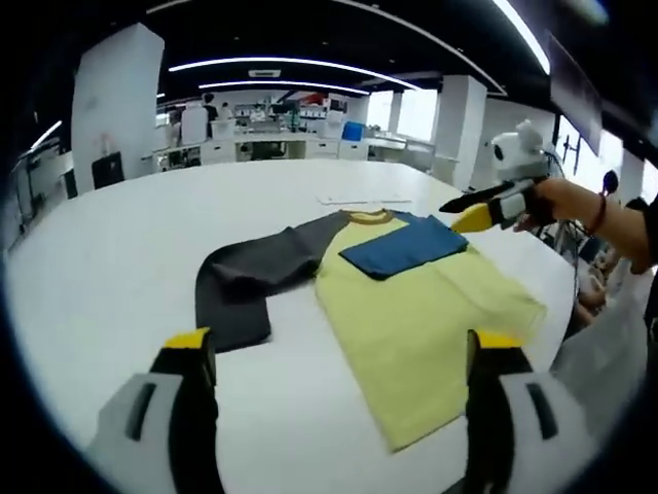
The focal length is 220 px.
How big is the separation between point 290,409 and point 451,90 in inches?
207.09

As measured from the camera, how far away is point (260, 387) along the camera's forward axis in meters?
0.16

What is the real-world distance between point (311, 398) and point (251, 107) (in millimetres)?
6672

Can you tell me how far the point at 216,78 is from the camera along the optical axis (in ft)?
13.38

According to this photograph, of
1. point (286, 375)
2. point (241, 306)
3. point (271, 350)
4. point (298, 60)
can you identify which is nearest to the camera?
point (286, 375)

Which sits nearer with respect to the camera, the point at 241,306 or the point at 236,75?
the point at 241,306

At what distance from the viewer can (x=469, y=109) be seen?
3174 mm

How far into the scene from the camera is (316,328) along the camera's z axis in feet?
0.76

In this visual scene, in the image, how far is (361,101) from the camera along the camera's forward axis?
6143 millimetres

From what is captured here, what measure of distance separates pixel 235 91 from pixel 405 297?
7.14 m

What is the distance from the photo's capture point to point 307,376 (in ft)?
0.59

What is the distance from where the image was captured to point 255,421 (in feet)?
0.42

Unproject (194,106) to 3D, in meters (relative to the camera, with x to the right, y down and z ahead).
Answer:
(-1.495, -1.420, 1.552)

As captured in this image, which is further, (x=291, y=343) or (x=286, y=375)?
(x=291, y=343)

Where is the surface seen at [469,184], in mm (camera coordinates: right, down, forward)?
(3165, -1405, 4424)

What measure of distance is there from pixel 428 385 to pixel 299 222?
0.37 metres

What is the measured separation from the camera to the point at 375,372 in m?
0.19

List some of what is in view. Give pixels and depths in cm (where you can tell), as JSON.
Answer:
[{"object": "yellow garment", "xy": [416, 319], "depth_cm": 25.2}, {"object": "white table", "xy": [114, 247]}, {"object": "dark grey sleeve", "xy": [256, 273]}]
